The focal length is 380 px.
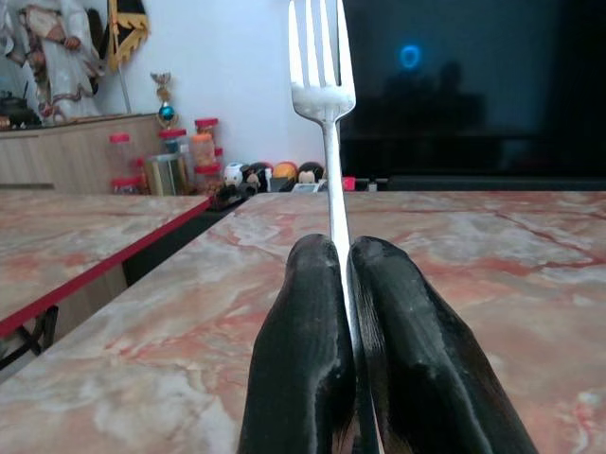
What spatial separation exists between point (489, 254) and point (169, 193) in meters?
1.167

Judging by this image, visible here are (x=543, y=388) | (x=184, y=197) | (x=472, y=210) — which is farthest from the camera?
(x=184, y=197)

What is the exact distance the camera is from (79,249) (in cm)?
63.6

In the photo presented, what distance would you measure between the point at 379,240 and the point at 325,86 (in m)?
0.063

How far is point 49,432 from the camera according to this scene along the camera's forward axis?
27.9 cm

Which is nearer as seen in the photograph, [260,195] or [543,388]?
[543,388]

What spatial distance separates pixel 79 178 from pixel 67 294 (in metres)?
0.915

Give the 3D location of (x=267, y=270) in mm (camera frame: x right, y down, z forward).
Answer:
(-48, 59, 510)

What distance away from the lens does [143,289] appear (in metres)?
0.481

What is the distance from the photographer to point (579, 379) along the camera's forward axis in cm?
28.9

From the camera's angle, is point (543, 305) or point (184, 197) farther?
point (184, 197)

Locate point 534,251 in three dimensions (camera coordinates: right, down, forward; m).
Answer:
(0.301, 0.033, 0.503)

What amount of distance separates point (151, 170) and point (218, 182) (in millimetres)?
260

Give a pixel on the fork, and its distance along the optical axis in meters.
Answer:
(324, 104), 0.126 meters

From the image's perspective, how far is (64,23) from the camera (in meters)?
1.466

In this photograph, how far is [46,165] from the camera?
3.894ft

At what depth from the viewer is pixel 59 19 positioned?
4.769 feet

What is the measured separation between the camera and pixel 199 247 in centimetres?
60.5
